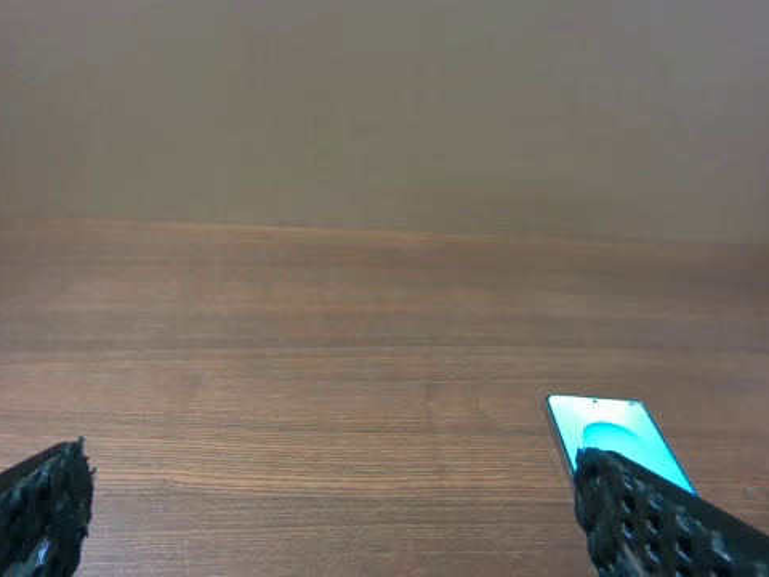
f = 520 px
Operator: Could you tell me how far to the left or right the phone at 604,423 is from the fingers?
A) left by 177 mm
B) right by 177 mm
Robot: B)
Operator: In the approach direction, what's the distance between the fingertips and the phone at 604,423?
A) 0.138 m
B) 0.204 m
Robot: B)
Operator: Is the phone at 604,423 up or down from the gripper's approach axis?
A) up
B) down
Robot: B)
